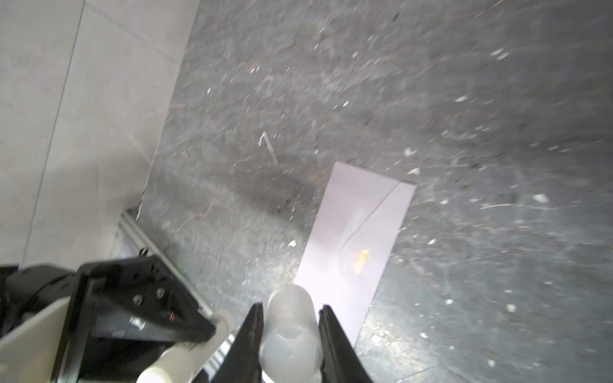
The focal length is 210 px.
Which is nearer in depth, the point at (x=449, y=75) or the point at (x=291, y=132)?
the point at (x=449, y=75)
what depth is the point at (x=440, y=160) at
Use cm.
25.3 centimeters
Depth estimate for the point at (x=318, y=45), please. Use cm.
35.2 centimeters
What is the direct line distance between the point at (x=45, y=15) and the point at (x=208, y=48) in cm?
30.1 centimeters
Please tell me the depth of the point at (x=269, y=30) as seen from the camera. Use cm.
41.0 centimeters
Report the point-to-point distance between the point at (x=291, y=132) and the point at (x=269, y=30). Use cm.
20.4 centimeters
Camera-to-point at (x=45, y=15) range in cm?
42.4 centimeters
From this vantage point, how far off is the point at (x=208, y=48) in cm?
50.5 centimeters
